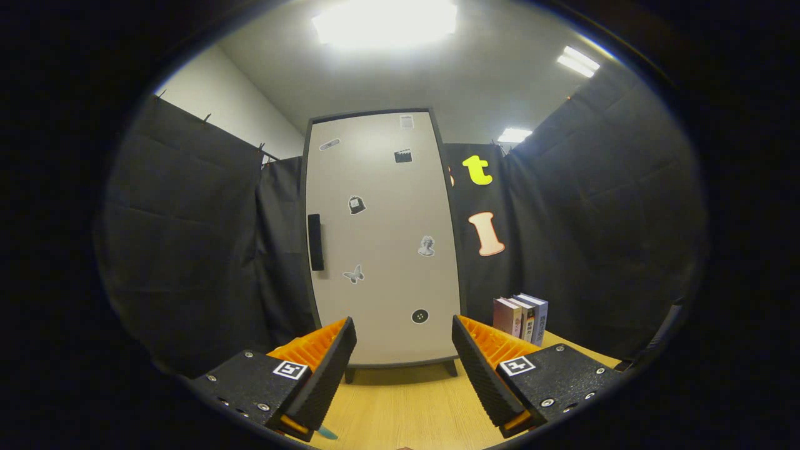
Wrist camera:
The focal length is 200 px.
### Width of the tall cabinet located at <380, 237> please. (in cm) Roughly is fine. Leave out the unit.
32

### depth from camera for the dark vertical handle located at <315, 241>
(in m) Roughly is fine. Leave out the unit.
0.42

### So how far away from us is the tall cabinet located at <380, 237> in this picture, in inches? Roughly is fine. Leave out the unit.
17

